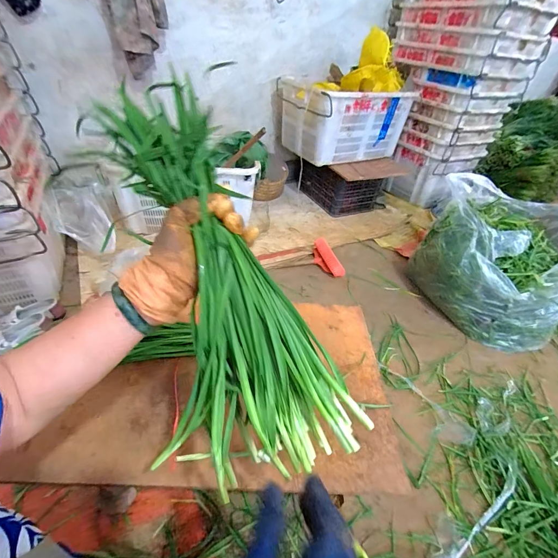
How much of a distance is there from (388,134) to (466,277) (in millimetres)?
998

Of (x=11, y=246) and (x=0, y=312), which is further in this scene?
(x=0, y=312)

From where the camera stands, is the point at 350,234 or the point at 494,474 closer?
the point at 494,474

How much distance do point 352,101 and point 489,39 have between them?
0.648 m

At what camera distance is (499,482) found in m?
0.778

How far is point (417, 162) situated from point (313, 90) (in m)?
0.812

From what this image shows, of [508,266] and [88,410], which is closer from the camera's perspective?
[88,410]

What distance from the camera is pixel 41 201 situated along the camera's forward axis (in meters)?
1.038

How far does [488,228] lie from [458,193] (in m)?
0.165

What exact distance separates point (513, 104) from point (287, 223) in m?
1.407

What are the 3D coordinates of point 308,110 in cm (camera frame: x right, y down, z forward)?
(14.1, -79.9, 145.8)

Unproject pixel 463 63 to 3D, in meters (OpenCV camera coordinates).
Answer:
(0.893, -1.045, 1.492)

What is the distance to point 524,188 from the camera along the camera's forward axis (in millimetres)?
1941

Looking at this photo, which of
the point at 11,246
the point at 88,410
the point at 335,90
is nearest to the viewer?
the point at 88,410

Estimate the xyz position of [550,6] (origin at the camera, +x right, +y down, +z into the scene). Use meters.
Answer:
(1.209, -1.211, 1.376)

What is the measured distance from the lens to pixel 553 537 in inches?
26.69

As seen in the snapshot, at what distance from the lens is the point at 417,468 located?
782mm

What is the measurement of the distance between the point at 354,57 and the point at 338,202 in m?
0.829

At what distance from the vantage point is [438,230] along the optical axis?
3.721ft

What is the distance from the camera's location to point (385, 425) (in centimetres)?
52.1

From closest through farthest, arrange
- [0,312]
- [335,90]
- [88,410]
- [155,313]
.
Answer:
[155,313] → [88,410] → [0,312] → [335,90]

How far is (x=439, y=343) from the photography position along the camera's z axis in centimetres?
110.6

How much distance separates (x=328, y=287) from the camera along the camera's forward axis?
129.4cm
